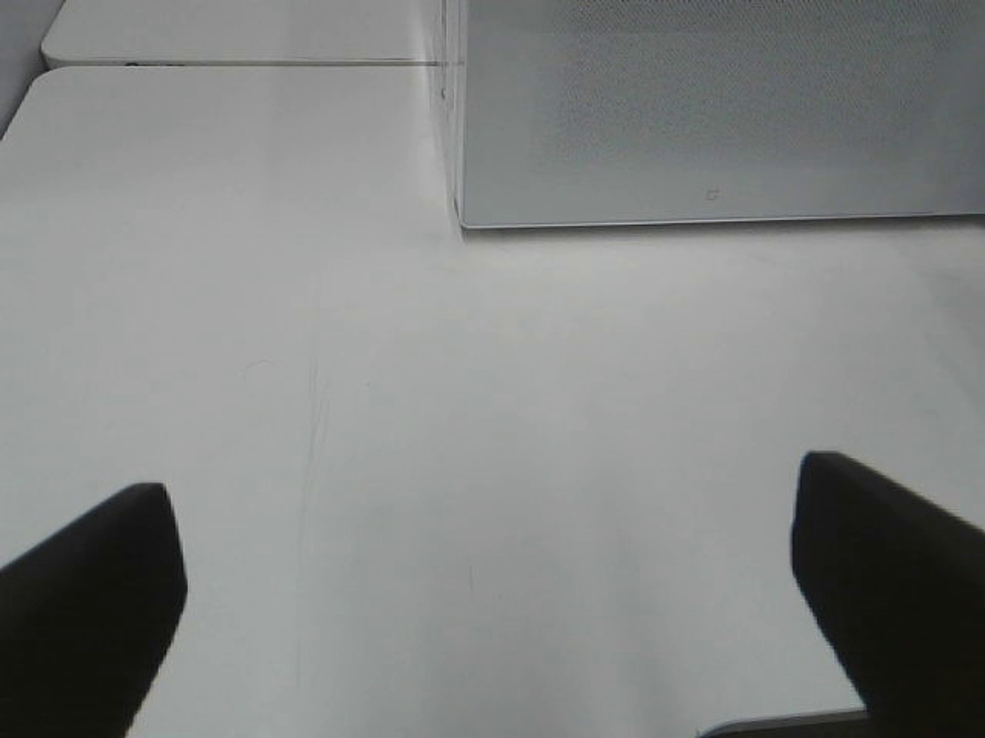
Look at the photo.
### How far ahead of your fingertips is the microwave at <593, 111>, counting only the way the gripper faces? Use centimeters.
37.4 cm more.

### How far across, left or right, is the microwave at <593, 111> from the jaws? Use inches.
I'd say 2.7 in right.

